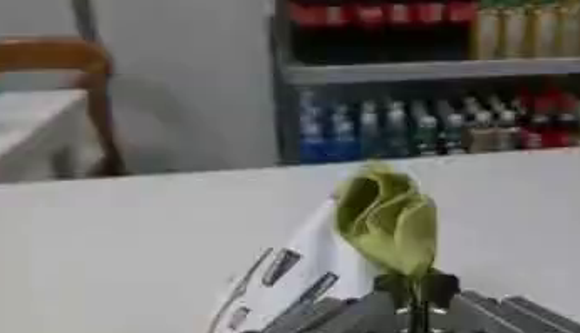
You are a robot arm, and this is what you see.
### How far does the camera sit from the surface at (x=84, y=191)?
24.6 inches.

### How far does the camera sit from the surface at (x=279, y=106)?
49.6 inches.

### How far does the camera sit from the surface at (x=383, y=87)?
60.6 inches.

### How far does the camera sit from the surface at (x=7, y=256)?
20.4 inches.

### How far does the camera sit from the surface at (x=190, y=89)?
77.1 inches.

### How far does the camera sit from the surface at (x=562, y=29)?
49.9 inches.

